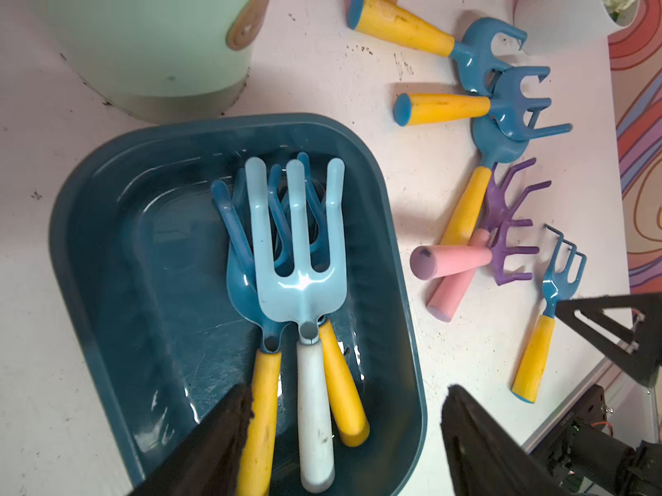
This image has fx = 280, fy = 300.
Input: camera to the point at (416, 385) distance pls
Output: 198 millimeters
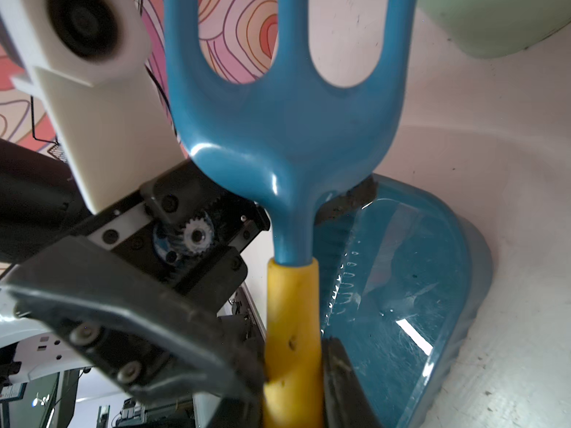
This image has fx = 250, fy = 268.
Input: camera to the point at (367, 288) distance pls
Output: 264 millimeters
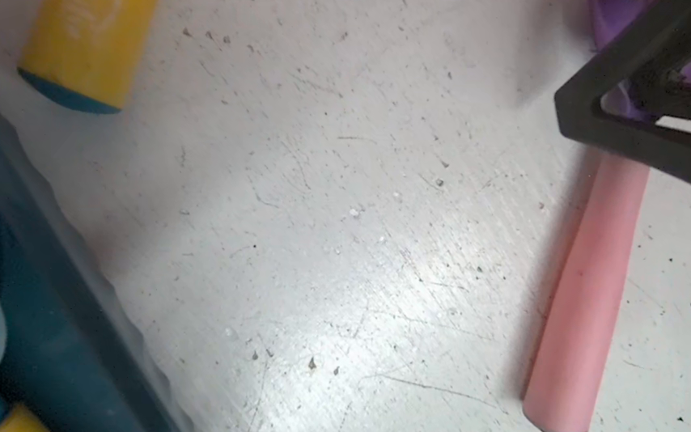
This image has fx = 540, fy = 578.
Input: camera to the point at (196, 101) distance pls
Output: 163 millimeters
